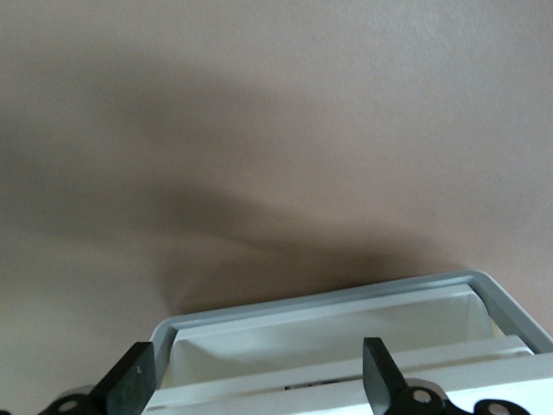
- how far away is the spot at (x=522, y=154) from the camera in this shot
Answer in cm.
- 25.5 centimetres
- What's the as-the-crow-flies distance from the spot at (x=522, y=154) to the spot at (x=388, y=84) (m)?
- 0.116 metres
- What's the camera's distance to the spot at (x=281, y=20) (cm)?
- 22.2 centimetres
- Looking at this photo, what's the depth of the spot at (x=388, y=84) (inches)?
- 9.3 inches
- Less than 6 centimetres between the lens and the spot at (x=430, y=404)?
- nope
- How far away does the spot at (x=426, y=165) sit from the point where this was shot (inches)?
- 10.2 inches
